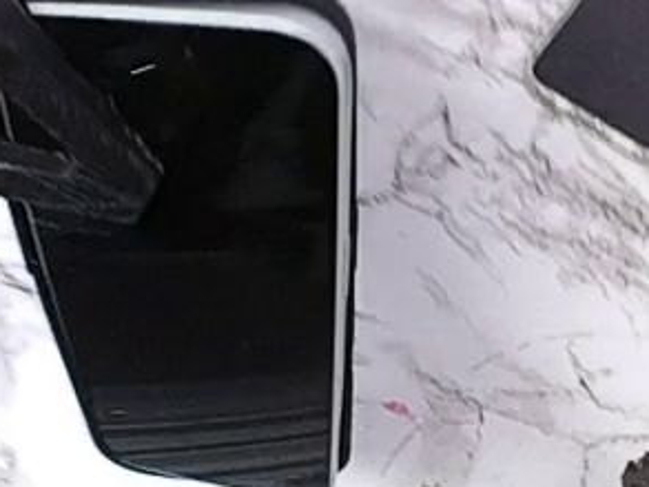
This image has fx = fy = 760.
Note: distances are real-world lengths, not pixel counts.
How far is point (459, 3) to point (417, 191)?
95 mm.

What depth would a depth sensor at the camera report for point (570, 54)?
301 mm.

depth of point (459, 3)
328 mm.

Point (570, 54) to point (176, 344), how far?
215 mm.

